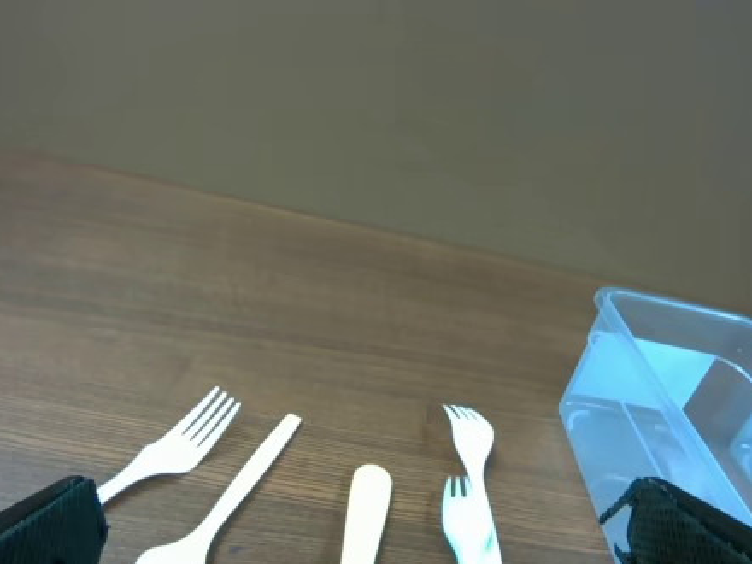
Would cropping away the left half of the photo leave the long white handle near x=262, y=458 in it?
no

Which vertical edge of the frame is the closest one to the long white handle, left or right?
left

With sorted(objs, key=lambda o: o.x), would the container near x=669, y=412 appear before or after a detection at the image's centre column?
after

